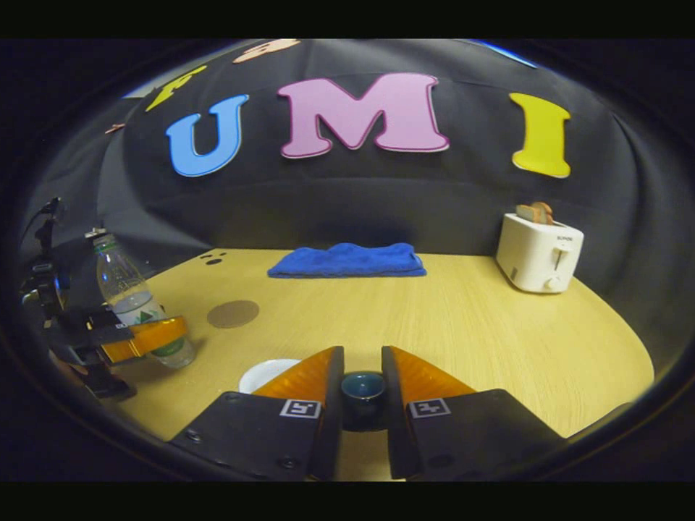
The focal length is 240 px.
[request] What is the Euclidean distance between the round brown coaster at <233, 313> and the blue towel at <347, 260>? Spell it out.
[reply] twenty-eight centimetres
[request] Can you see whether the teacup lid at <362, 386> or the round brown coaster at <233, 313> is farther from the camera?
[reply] the round brown coaster
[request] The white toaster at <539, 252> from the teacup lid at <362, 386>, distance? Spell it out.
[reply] forty centimetres
